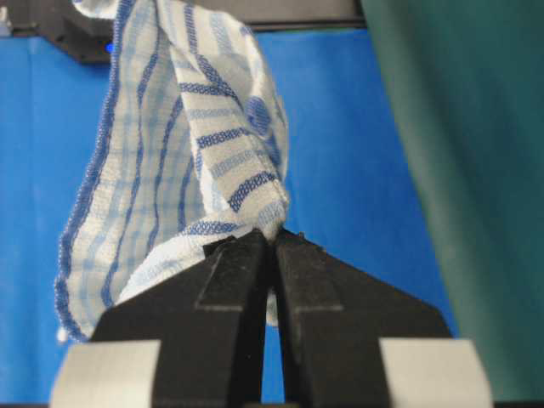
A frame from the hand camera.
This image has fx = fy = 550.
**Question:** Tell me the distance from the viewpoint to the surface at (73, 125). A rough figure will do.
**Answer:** 417 millimeters

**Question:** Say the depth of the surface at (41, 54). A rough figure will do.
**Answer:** 426 millimeters

